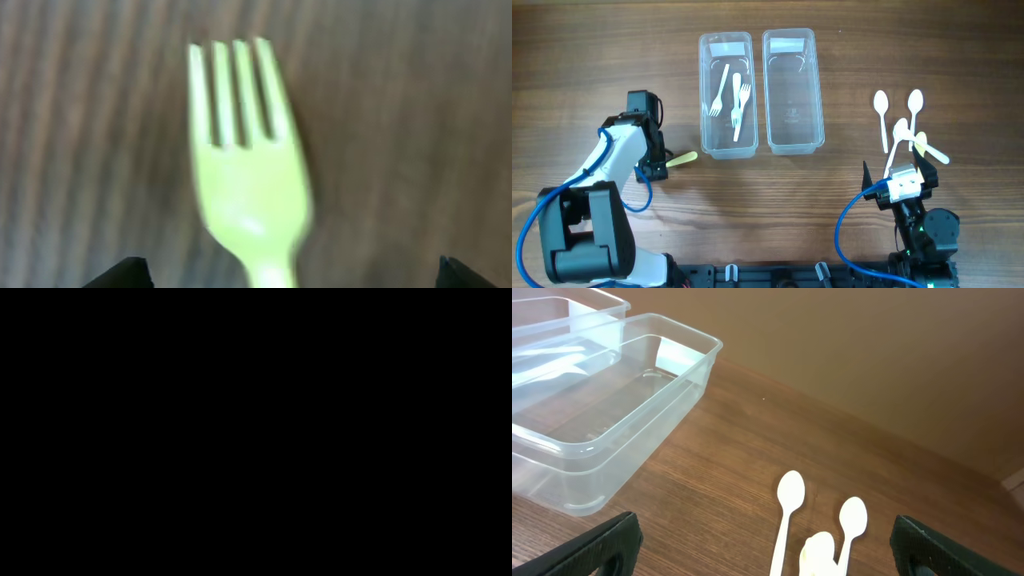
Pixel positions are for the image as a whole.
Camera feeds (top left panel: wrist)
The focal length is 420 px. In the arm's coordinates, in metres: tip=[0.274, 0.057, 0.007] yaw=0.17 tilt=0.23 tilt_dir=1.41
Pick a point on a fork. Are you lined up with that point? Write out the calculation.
Fork: pixel (249, 184)
Going straight down, the gripper lands at: (289, 255)
Gap right in the image: about -0.010 m
Gap up in the image: about 0.020 m
Image right, in the arm's axes = (cos(yaw), sin(yaw)) = (cos(0.17), sin(0.17)) = (0.986, 0.169)
Image up, in the arm's axes = (-sin(yaw), cos(yaw)) = (-0.169, 0.986)
Move = gap right * image right + gap up * image up = -0.010 * (0.986, 0.169) + 0.020 * (-0.169, 0.986) = (-0.013, 0.018) m
Target = tip + move = (0.274, 0.057) + (-0.013, 0.018) = (0.261, 0.075) m
Distance to move = sqrt((-0.013)^2 + 0.018^2) = 0.022 m
Lined up (within 0.02 m)? 0.022 >= 0.02, so no
